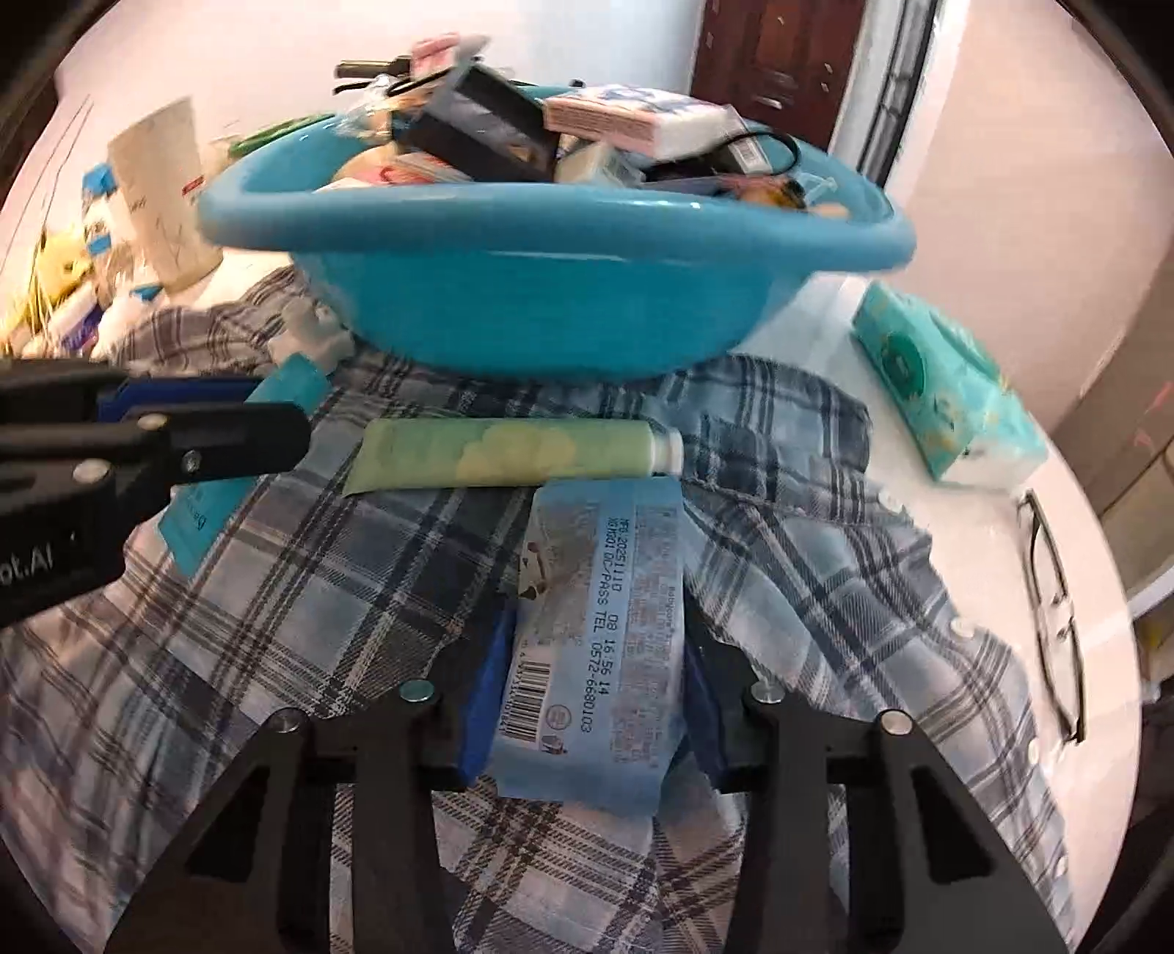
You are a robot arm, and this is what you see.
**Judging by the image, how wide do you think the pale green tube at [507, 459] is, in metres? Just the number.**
0.022

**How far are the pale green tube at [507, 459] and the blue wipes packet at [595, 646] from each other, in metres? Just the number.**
0.067

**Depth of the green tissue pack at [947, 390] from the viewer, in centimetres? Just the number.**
16.0

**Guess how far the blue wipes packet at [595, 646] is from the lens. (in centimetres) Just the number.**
9.7

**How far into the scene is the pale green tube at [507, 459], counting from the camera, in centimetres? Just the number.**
14.0

